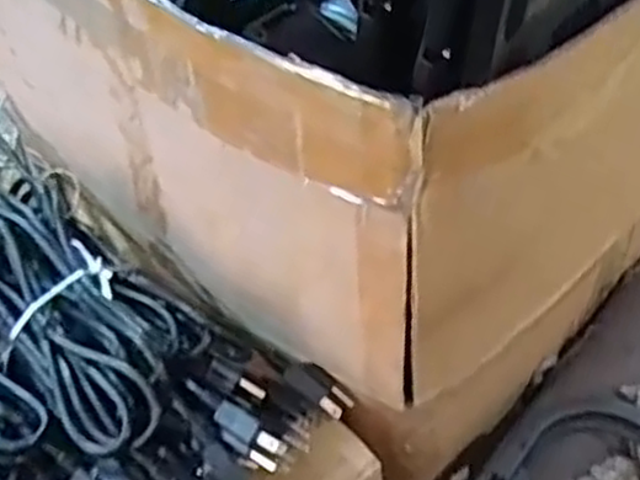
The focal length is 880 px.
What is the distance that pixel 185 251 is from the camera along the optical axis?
71.8 cm

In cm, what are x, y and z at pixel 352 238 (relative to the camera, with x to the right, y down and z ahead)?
(2.1, -0.1, 54.9)

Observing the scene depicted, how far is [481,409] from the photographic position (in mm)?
720

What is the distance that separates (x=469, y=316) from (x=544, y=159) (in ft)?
0.418

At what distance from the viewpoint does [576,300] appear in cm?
75.5

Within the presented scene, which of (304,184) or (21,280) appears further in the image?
(21,280)

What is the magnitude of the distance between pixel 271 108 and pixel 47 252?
0.251m

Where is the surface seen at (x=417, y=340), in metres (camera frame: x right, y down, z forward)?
(0.065, 0.066, 0.580)

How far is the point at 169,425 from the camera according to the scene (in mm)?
608

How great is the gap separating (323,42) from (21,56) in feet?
1.077

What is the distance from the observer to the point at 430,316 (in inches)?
22.64

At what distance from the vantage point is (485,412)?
2.402ft

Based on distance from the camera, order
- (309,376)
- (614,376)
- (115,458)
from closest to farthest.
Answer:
(115,458) → (309,376) → (614,376)

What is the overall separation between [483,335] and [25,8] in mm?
429

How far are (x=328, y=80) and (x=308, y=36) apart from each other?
75 mm

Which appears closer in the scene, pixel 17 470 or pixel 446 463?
pixel 17 470

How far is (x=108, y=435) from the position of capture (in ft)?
1.939

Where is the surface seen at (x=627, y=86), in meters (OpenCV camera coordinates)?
(0.207, -0.103, 0.575)

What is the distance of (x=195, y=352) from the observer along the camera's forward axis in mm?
622

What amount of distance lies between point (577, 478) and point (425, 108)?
0.362 m

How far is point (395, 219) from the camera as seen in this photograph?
0.512 m

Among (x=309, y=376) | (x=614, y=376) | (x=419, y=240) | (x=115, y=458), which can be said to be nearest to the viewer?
(x=419, y=240)

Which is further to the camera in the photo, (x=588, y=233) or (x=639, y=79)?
(x=588, y=233)
